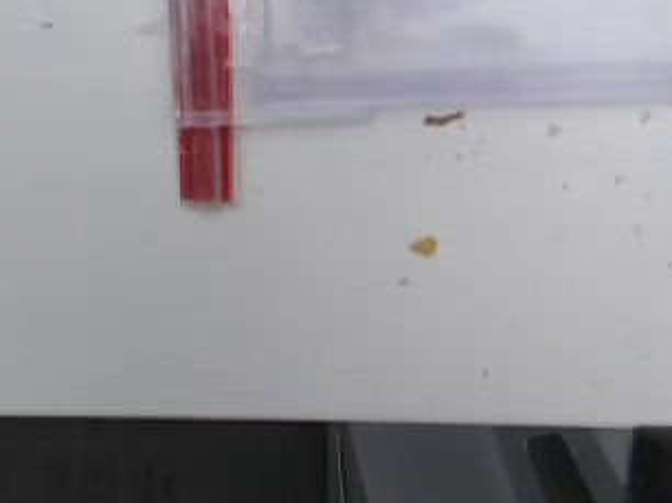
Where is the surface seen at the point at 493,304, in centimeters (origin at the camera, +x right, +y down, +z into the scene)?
(3.1, 1.0, 21.7)

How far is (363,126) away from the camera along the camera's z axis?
20.5cm

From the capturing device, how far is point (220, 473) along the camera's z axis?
105.1 centimetres

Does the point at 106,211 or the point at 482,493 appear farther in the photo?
the point at 482,493

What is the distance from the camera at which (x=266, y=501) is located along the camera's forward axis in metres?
1.060

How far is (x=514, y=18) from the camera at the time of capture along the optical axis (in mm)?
198

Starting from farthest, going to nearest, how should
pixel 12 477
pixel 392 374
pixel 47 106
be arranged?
pixel 12 477 → pixel 392 374 → pixel 47 106

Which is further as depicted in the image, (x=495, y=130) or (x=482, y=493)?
(x=482, y=493)

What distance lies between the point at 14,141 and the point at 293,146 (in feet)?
0.177

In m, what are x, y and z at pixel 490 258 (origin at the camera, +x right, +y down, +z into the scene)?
(0.030, 0.001, 0.214)

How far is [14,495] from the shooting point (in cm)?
105.9

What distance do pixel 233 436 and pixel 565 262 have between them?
2.801 ft

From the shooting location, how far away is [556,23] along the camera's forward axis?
0.199m

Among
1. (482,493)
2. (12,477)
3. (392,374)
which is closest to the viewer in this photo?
(392,374)

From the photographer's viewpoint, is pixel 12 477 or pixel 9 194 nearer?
pixel 9 194

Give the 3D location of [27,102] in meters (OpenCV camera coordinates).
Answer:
(-0.059, -0.029, 0.201)

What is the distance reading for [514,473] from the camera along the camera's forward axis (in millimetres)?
647

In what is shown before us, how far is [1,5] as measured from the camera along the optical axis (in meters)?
0.195

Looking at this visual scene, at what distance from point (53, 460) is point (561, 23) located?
93.9cm

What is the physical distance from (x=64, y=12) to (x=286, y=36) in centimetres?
4.1

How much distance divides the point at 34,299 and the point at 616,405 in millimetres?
120

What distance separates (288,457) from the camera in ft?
3.427

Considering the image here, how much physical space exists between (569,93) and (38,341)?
0.115 metres
